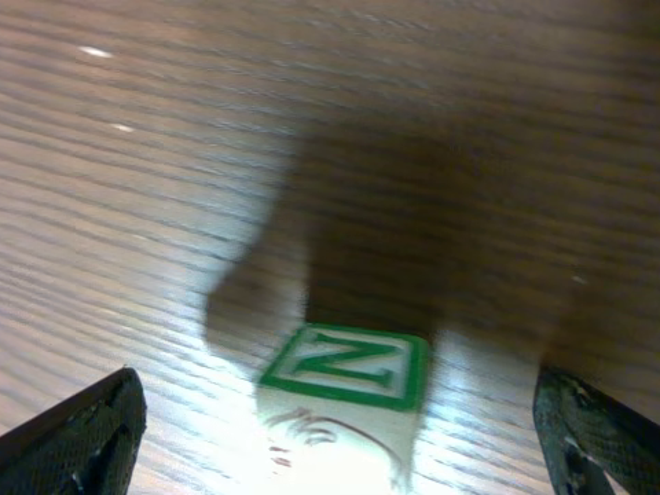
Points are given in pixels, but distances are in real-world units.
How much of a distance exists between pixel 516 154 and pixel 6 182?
0.123m

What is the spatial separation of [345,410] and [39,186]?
96 mm

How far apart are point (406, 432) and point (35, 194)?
0.106m

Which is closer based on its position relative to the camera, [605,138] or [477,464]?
[605,138]

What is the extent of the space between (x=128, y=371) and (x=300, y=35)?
0.077m

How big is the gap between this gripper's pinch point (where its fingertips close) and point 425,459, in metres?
0.029

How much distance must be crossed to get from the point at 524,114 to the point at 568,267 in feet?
0.102

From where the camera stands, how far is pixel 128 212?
0.357 feet

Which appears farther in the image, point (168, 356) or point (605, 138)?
point (168, 356)

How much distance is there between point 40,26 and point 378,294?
0.324 ft

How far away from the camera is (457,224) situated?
3.57 inches

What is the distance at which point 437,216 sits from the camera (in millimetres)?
91

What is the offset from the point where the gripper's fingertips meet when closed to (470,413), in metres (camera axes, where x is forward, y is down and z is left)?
(0.005, 0.003, -0.031)

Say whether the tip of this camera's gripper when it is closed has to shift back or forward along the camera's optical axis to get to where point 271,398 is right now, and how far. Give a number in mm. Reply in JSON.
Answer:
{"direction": "back", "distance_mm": 17}

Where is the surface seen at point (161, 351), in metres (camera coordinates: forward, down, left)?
(0.116, 0.027, 0.044)

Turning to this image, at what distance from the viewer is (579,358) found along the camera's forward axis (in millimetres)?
91

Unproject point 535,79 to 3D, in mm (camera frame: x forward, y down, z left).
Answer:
(81, -31, -38)

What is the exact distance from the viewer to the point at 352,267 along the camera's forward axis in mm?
98

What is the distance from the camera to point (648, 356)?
88 millimetres

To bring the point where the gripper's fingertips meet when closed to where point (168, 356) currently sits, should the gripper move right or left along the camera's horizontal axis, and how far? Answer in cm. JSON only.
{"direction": "left", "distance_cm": 4.3}

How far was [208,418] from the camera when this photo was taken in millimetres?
118

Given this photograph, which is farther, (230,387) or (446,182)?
(230,387)

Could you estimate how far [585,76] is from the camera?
0.260 feet

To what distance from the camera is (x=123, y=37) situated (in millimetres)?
98

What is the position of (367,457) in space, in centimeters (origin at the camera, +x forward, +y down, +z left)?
(7.5, 3.5, -0.6)
